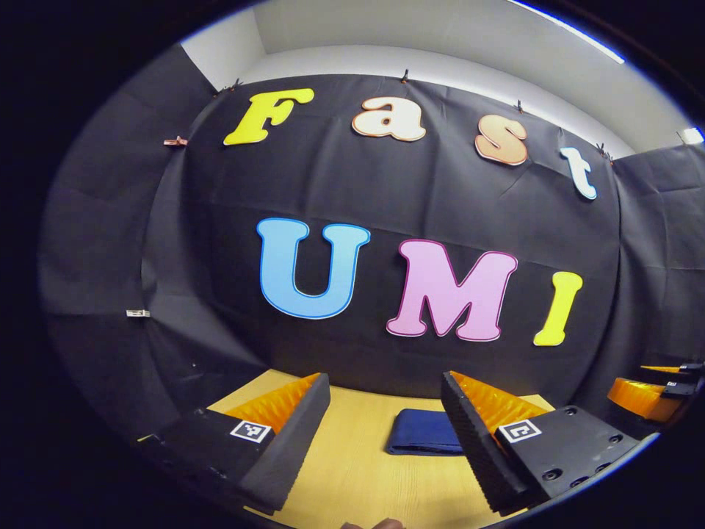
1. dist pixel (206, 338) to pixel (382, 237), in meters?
0.715
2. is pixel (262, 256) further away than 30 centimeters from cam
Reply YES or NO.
YES
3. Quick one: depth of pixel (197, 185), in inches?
25.6
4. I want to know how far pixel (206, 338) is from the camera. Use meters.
0.681
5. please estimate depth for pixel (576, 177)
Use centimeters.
49.0
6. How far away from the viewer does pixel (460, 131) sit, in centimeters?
57.2
